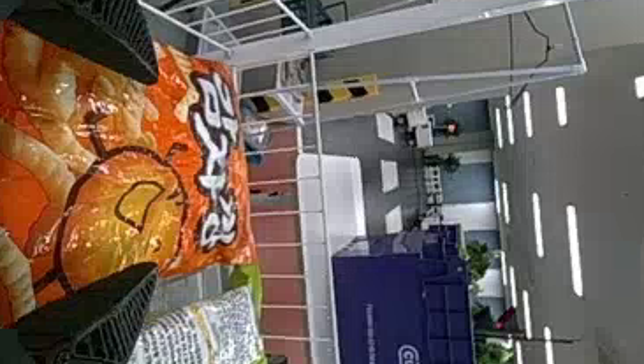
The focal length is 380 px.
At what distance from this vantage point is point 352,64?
2.022m

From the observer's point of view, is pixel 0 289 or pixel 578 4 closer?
pixel 0 289

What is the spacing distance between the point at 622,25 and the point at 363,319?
164.4 cm

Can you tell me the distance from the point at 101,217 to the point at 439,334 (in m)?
0.879

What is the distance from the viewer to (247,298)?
27.4 centimetres

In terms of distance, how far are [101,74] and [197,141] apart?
0.222 feet

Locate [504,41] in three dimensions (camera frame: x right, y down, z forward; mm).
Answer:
(830, -644, 1750)

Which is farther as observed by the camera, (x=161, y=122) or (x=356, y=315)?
(x=356, y=315)

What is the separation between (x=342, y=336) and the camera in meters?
0.987

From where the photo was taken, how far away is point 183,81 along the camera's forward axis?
0.693 feet

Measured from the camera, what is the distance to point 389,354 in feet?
3.083

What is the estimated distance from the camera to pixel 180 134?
202mm

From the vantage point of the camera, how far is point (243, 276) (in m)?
0.308

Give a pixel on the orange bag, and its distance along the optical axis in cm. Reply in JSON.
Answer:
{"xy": [118, 174], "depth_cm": 16.3}

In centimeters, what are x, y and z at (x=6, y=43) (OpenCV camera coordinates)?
(-10.8, -4.8, 12.3)

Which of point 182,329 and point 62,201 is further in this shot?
point 182,329

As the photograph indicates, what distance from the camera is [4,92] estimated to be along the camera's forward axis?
12.3cm

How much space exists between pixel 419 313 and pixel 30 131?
89.5cm
